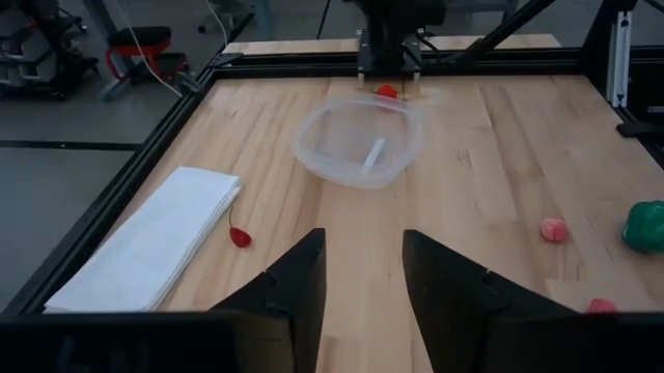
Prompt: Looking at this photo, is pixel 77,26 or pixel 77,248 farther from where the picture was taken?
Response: Pixel 77,26

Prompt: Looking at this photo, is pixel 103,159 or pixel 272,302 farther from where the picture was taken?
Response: Pixel 103,159

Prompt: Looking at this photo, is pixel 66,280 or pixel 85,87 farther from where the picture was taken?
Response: Pixel 85,87

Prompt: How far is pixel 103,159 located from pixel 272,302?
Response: About 227.9 centimeters

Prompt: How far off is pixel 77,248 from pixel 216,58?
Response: About 50.0 centimeters

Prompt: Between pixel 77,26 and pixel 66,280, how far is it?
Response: About 399.6 centimeters

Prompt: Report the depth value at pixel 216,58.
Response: About 74.3 centimeters

